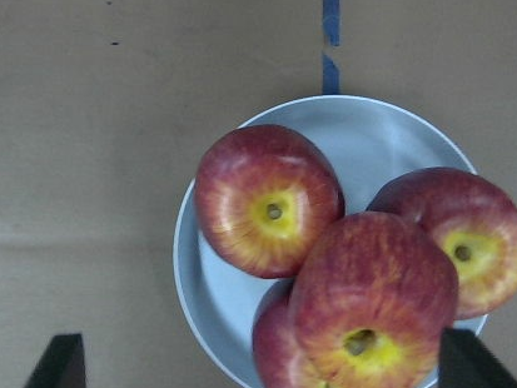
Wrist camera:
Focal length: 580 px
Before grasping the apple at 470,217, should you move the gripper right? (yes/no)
yes

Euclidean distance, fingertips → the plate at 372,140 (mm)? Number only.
200

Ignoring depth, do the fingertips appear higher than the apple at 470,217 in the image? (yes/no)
no

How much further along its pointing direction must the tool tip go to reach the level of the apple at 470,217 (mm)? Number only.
113

